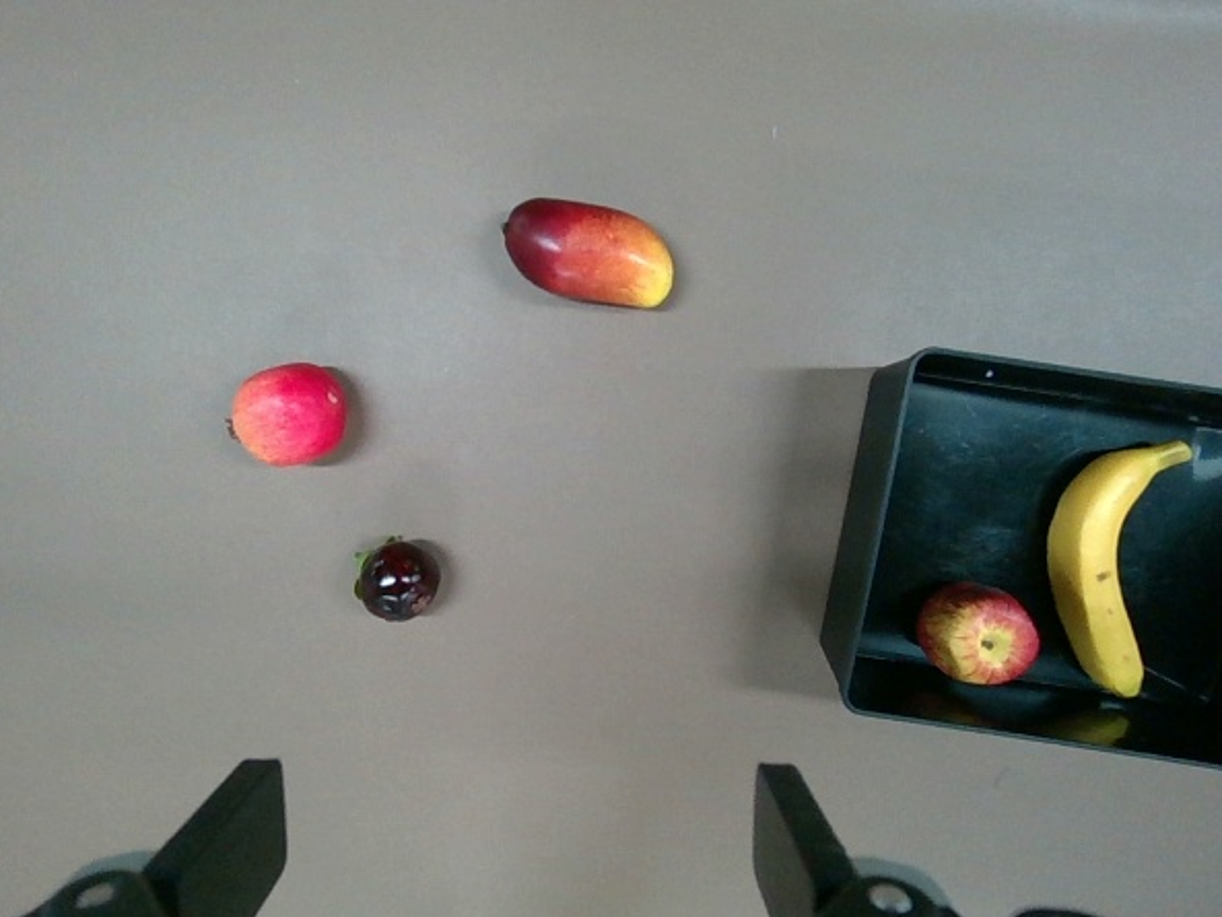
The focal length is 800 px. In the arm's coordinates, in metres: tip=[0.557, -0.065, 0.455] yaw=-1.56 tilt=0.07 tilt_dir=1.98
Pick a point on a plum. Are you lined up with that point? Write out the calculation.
Plum: pixel (400, 580)
Spot straight below the gripper: (593, 515)
Gap right in the picture ≈ -0.140 m
Gap up in the picture ≈ -0.039 m
Picture right, in the arm's axes = (cos(yaw), sin(yaw)) = (cos(-1.56), sin(-1.56)) = (0.011, -1.000)
Picture up, in the arm's axes = (-sin(yaw), cos(yaw)) = (1.000, 0.011)
Move = gap right × picture right + gap up × picture up = -0.140 × (0.011, -1.000) + (-0.039) × (1.000, 0.011) = (-0.041, 0.140) m
Target = tip + move = (0.557, -0.065) + (-0.041, 0.140) = (0.516, 0.075) m
Distance to move = √((-0.041)² + 0.140²) = 0.146 m
Lined up (within 0.02 m)? 0.146 ≥ 0.02, so no
